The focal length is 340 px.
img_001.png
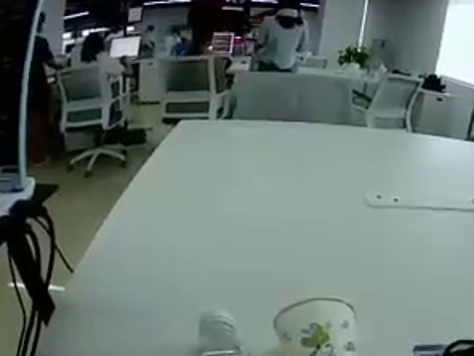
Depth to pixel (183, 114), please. It's about 9.1 ft away.
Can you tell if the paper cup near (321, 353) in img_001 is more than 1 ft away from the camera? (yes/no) No
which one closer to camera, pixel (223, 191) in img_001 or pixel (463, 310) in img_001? Pixel (463, 310) in img_001 is in front.
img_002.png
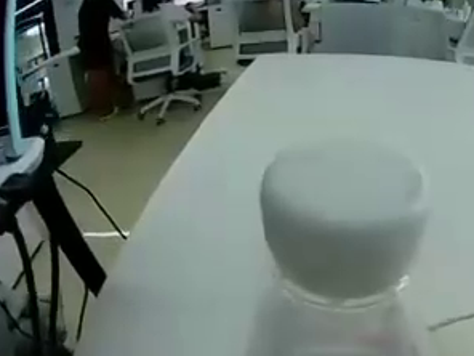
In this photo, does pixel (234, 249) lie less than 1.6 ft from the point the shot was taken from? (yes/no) Yes
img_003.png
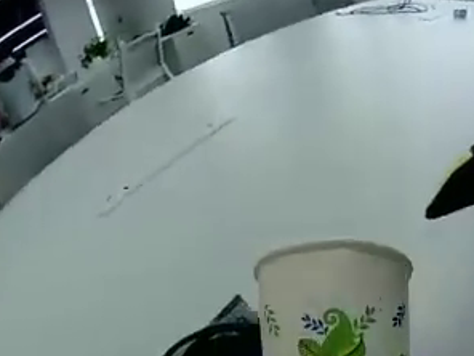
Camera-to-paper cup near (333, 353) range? I'd estimate 0.3 ft.
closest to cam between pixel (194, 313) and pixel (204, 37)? Pixel (194, 313) is the nearer one.
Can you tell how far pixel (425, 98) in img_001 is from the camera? Close to 10.0 ft.
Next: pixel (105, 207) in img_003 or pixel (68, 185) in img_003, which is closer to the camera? It looks like pixel (105, 207) in img_003 is nearer.
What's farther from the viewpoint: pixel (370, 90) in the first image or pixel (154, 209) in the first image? The more distant is pixel (370, 90) in the first image.
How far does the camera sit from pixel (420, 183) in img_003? 1.0 ft.
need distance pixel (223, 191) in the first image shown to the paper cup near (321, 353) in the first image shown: The distance is about 1.4 ft.
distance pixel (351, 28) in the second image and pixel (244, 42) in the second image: They're about 5.6 ft apart.
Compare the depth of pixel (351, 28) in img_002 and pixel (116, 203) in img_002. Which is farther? Pixel (116, 203) in img_002 is deeper.
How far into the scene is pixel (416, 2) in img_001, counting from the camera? 15.1 ft.
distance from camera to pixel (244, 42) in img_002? Somewhere near 8.3 ft.
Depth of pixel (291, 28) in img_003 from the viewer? Roughly 4.3 ft.
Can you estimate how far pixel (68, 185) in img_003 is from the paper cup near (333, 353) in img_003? That's roughly 2.5 ft.
